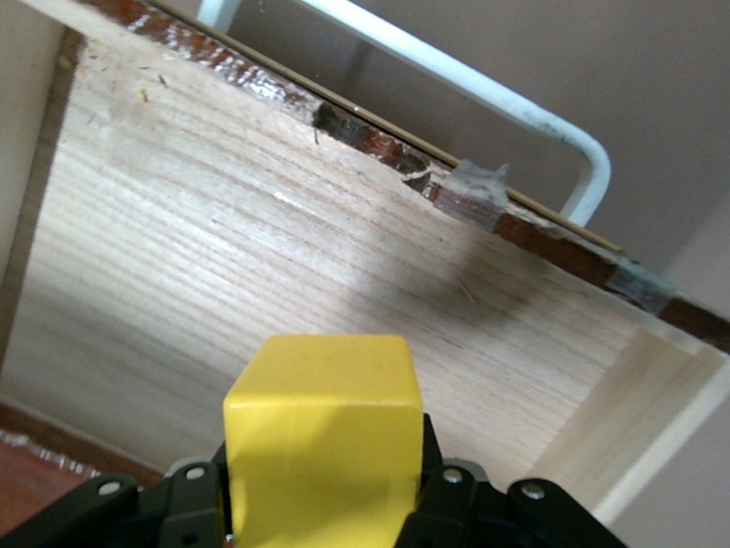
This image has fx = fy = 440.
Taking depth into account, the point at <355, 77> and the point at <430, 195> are 19.4 cm apart.
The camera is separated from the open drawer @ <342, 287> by 22.1 cm.
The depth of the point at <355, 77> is 29.7 cm.
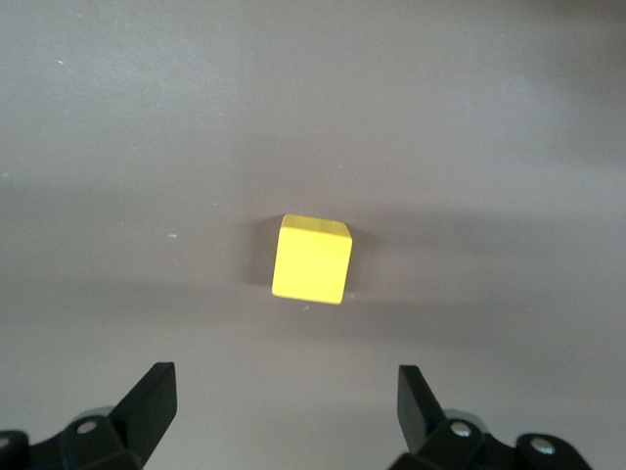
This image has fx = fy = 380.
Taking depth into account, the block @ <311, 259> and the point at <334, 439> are 19.7 cm apart.
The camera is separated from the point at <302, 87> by 27.4 cm.
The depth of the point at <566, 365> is 33.8 cm.
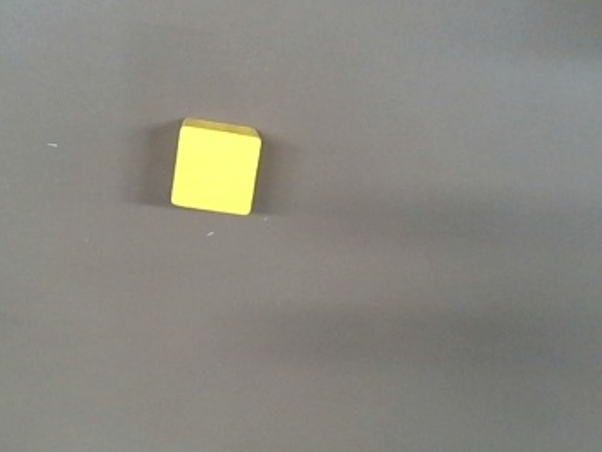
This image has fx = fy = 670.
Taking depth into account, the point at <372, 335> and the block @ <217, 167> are 18.1 cm apart.
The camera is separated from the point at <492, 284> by 50.0 cm.
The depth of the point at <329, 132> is 45.6 cm.
